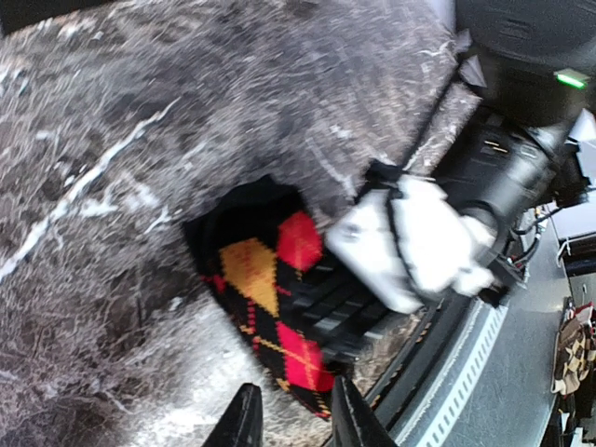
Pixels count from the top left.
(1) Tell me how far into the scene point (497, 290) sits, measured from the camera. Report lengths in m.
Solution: 0.123 m.
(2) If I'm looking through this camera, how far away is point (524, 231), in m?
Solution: Somewhere near 0.400 m.
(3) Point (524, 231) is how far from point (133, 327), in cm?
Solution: That's roughly 51.0 cm.
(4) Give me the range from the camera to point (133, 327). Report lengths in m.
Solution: The depth is 0.146 m.
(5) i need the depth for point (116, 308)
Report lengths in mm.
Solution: That's 143 mm.
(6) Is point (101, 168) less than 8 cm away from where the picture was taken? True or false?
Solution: false
